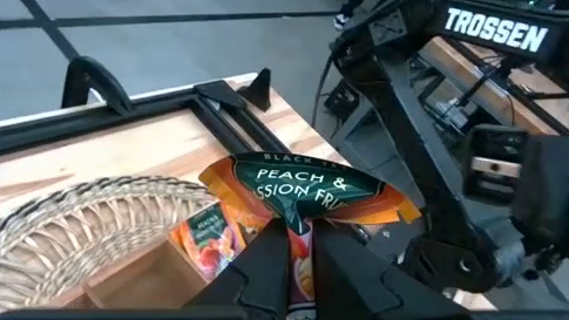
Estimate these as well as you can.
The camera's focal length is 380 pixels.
Operator: Depth estimate for the spot at column 114, row 13, please. In meters, please.
Robot: 2.130
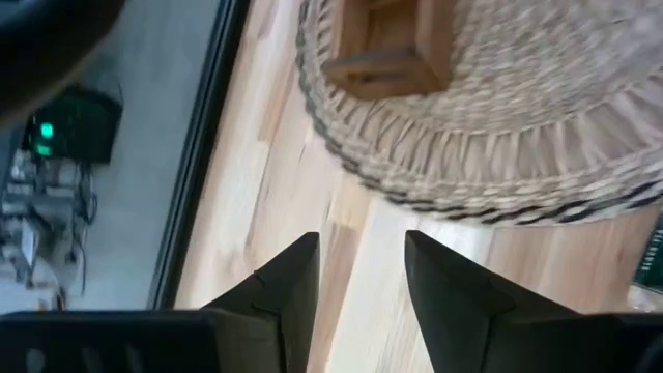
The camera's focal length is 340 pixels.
Operator: Depth estimate for the spot at column 31, row 191, please. In meters, please.
Robot: 2.412
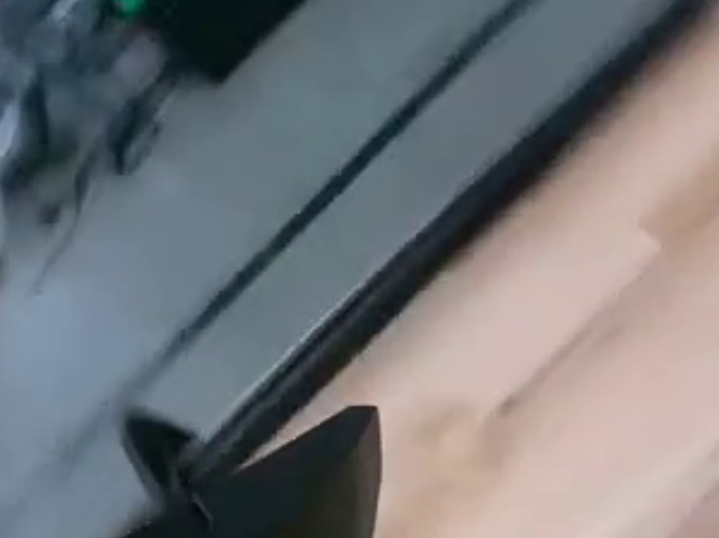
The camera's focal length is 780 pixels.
Operator: Depth estimate for the spot at column 645, row 234, please. In meters, please.
Robot: 0.367
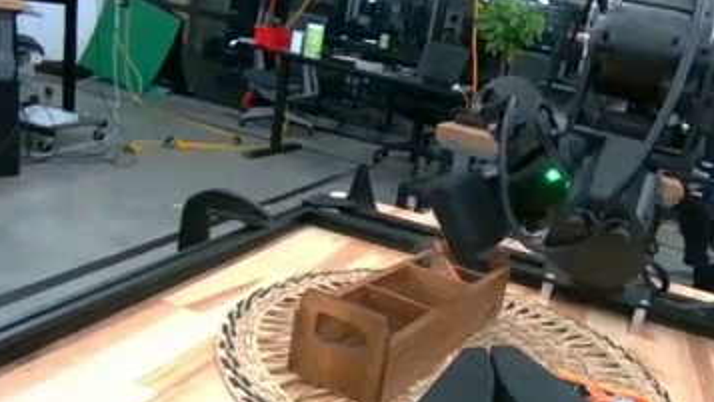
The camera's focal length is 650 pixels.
Operator: Depth estimate for the spot at column 17, row 107, please. In meters, please.
Robot: 3.454
